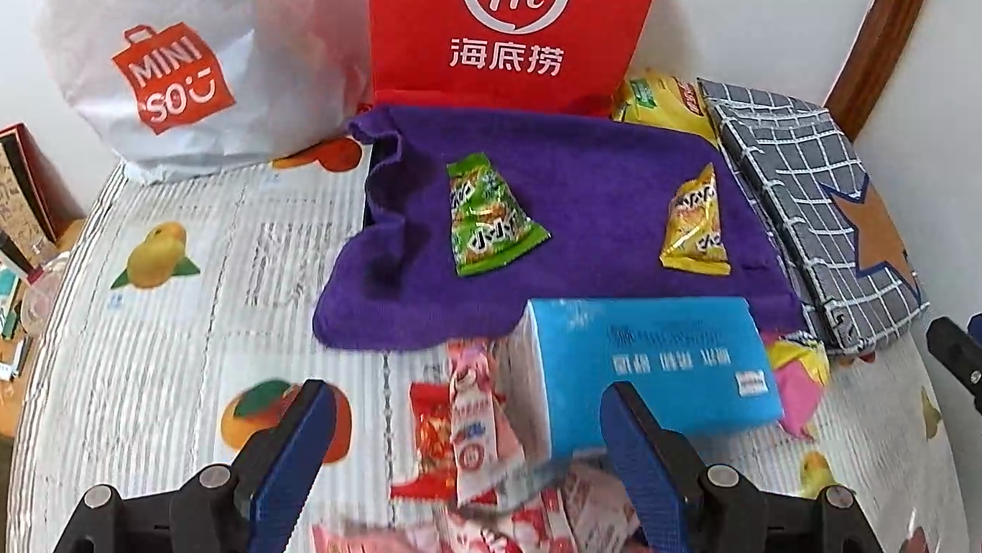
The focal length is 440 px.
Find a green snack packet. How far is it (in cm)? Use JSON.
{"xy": [493, 231], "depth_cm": 29.9}
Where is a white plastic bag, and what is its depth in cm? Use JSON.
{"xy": [174, 21], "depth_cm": 21.5}
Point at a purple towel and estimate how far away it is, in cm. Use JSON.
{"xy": [601, 183], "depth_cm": 38.1}
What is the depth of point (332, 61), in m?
0.337
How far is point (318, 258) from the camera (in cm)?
30.6
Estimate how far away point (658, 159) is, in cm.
40.1
